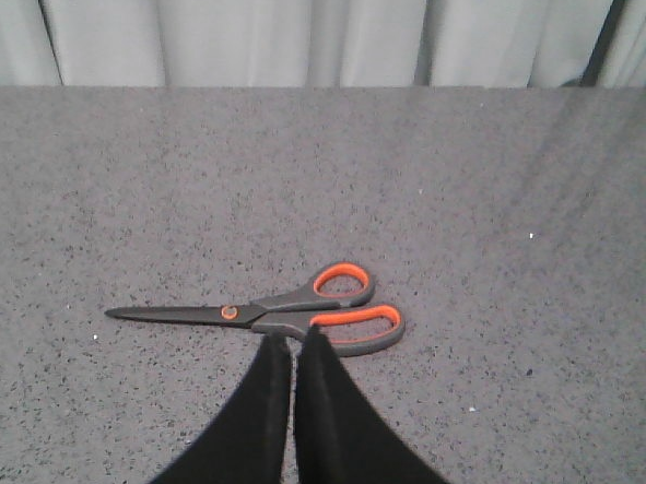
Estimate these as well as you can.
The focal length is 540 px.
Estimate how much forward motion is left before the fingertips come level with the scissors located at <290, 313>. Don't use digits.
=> twenty-two centimetres
